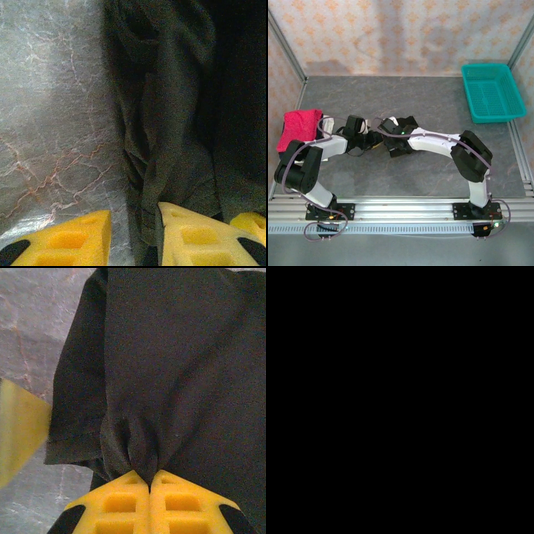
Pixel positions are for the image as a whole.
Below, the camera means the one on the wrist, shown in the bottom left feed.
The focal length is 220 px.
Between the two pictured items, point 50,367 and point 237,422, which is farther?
point 50,367

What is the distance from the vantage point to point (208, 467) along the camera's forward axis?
0.403 ft

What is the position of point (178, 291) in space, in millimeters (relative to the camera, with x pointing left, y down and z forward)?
(-29, -69, 135)

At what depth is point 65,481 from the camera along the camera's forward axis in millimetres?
143

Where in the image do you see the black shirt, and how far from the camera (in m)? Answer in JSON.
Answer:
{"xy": [193, 367], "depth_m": 0.129}

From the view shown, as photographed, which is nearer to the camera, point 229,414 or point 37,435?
point 37,435

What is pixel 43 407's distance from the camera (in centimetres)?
10.1

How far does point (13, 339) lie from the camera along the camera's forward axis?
0.152 m

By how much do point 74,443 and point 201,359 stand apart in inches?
3.56

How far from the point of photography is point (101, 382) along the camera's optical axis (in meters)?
0.134

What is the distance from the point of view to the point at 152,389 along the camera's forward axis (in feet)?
0.399

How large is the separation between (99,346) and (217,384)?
77mm

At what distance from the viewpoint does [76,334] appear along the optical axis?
0.445 ft

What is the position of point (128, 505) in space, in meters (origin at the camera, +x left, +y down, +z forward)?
(0.001, 0.034, 0.072)

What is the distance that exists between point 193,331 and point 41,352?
0.333 ft

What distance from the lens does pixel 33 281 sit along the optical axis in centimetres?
15.7

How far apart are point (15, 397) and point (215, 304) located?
0.413 feet

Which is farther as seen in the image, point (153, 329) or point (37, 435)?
point (153, 329)
